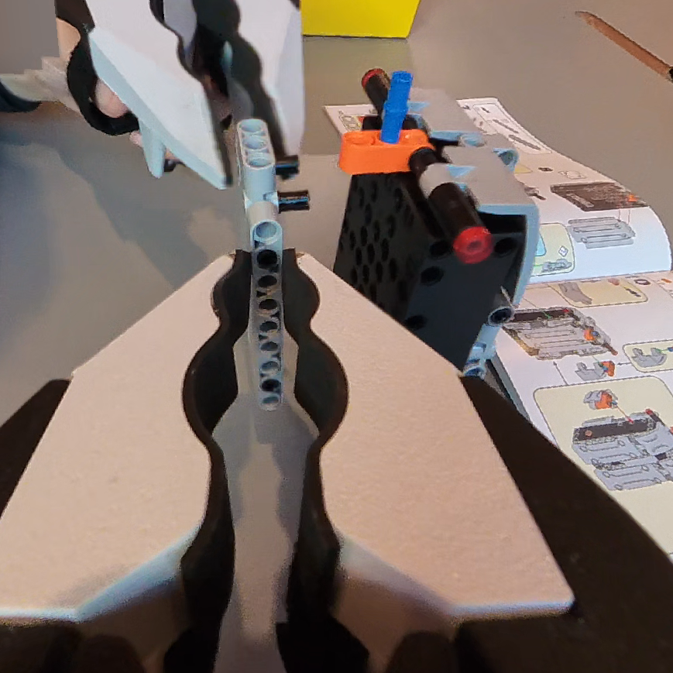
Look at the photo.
Is point (x=185, y=129) more remote from the camera than point (x=403, y=63)?
No.
Which is closer to the camera if you compare point (x=634, y=404) and point (x=448, y=472)?
Point (x=448, y=472).
What's the distance to point (x=398, y=575) from the camera position? I need it in m.
Roughly 0.069 m.
Please determine how far apart point (x=185, y=129) and point (x=634, y=404) are. I need it in m.
Roughly 0.198 m.
How far back from the lens is point (x=568, y=262)? I need it in m.
Roughly 0.308 m.
Depth of point (x=434, y=582) from the viewer? I need it in m.
Roughly 0.069 m.
Measure point (x=434, y=582) to point (x=568, y=262), straight line. I need it in m.
Roughly 0.266 m.
